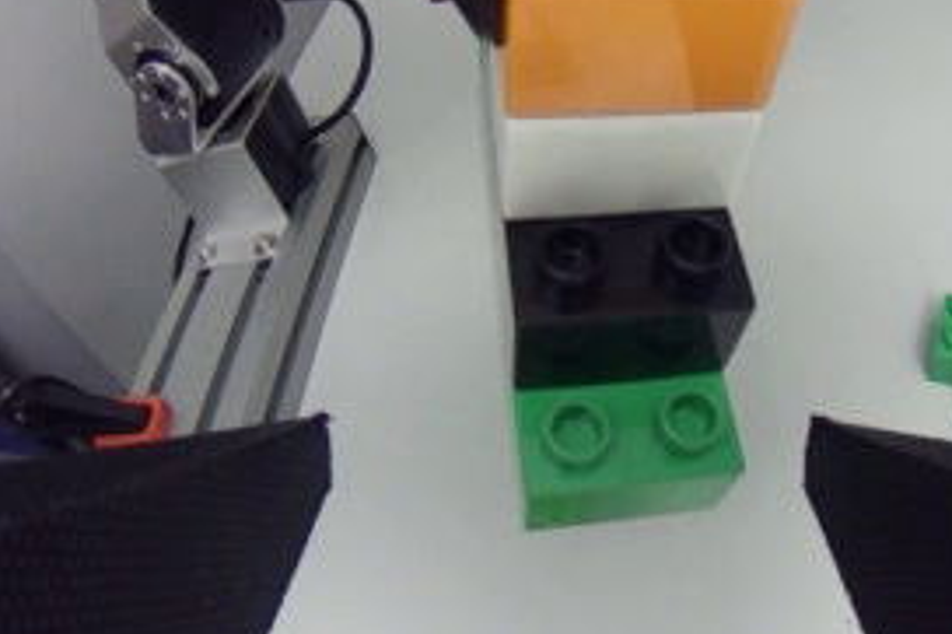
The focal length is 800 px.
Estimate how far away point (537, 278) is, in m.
0.10
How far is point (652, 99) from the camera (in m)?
0.09
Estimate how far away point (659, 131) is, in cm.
9.4
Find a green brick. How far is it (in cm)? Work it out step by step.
Pixel: (628, 446)
Endpoints: (519, 460), (735, 439)
Span in the image = √((735 - 519)² + (460 - 439)²) = 217 px
Physical span ≈ 3.0 cm
Depth = focal length · physical span / span in the image = 800 · 3.0 / 217 = 11.1 cm
